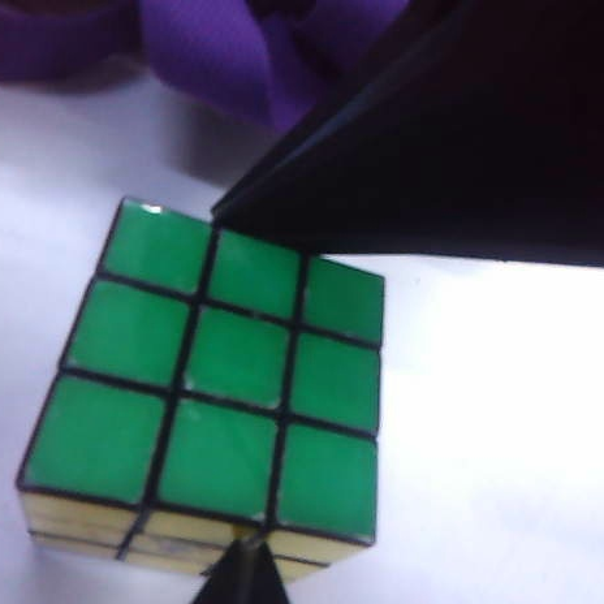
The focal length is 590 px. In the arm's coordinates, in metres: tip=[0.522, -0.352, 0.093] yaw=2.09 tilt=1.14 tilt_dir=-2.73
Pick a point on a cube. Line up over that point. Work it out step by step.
Cube: pixel (210, 417)
Going straight down, the gripper lands at: (248, 550)
Offset right in the picture ≈ -0.009 m
Offset up in the picture ≈ 0.018 m
Picture right, in the arm's axes = (cos(yaw), sin(yaw)) = (cos(2.09), sin(2.09)) = (-0.496, 0.868)
Picture up, in the arm's axes = (-sin(yaw), cos(yaw)) = (-0.868, -0.496)
Move = offset right * picture right + offset up * picture up = -0.009 * (-0.496, 0.868) + 0.018 * (-0.868, -0.496) = (-0.011, -0.017) m
New position = tip + move = (0.522, -0.352) + (-0.011, -0.017) = (0.511, -0.369) m
Length of the move = sqrt((-0.011)^2 + (-0.017)^2) = 0.02025 m
Lined up before the move (within 0.02 m)? 0.02025 >= 0.02, so no
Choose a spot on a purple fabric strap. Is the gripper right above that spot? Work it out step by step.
Purple fabric strap: pixel (238, 61)
Going straight down, the gripper lands at: (248, 550)
Offset right in the picture ≈ -0.013 m
Offset up in the picture ≈ 0.118 m
Picture right, in the arm's axes = (cos(yaw), sin(yaw)) = (cos(2.09), sin(2.09)) = (-0.496, 0.868)
Picture up, in the arm's axes = (-sin(yaw), cos(yaw)) = (-0.868, -0.496)
Move = offset right * picture right + offset up * picture up = -0.013 * (-0.496, 0.868) + 0.118 * (-0.868, -0.496) = (-0.096, -0.070) m
New position = tip + move = (0.522, -0.352) + (-0.096, -0.070) = (0.426, -0.422) m
Length of the move = sqrt((-0.096)^2 + (-0.070)^2) = 0.119 m
Lined up (within 0.02 m)? 0.119 >= 0.02, so no
